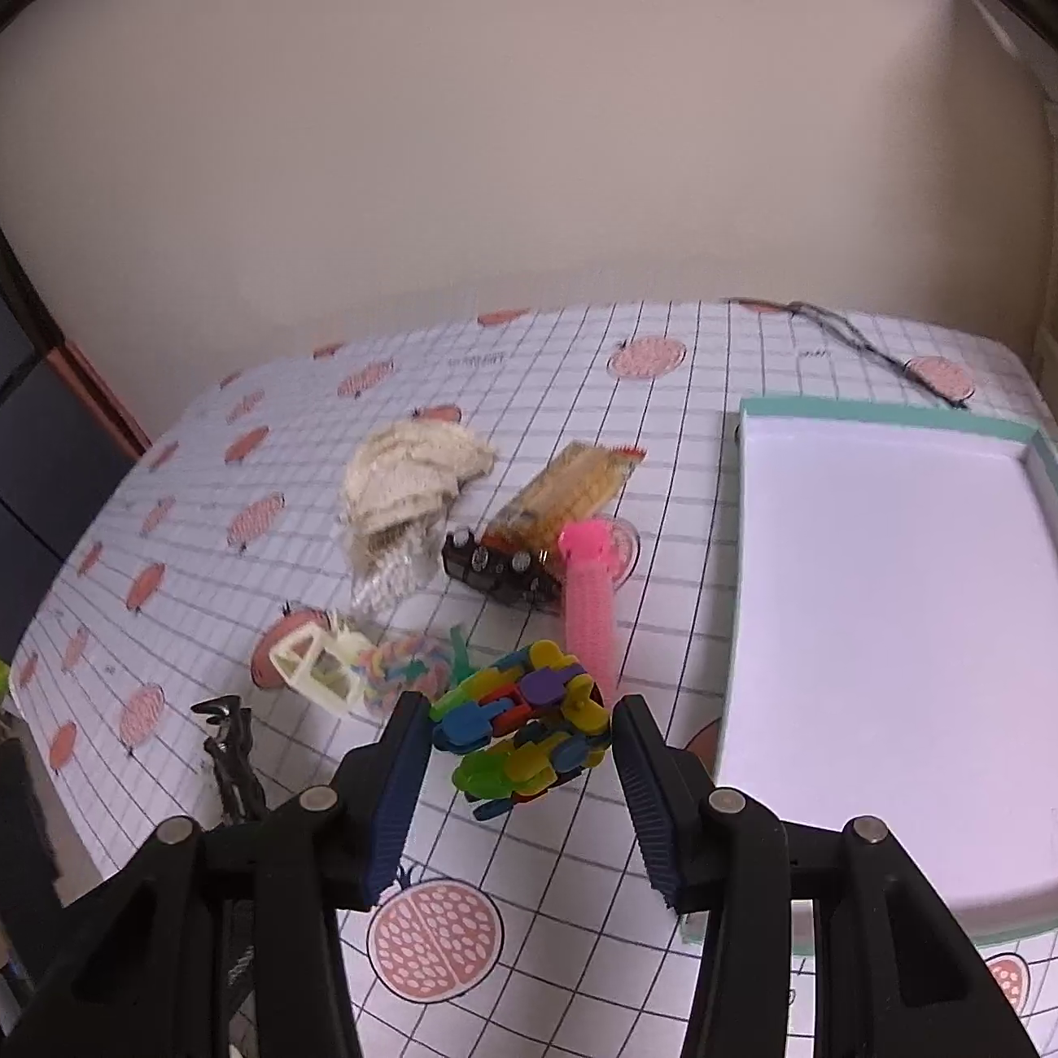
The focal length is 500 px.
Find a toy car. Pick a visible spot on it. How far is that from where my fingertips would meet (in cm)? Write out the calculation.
Where the fingertips would meet: pixel (520, 712), depth ≈ 12.9 cm
Toy car: pixel (504, 566), depth ≈ 25.5 cm
Ahead = object depth - fingertip depth = 25.5 - 12.9 = 12.6 cm
Right of the fingertips ≈ -0.7 cm
Down from the fingertips ≈ -4.0 cm
Straight-line distance = sqrt(ahead^2 + right^2 + down^2) = sqrt(12.6^2 + (-0.7)^2 + (-4.0)^2) = 13.2 cm
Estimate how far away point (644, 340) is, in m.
0.398
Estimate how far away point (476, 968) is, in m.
0.167
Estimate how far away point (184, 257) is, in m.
0.647
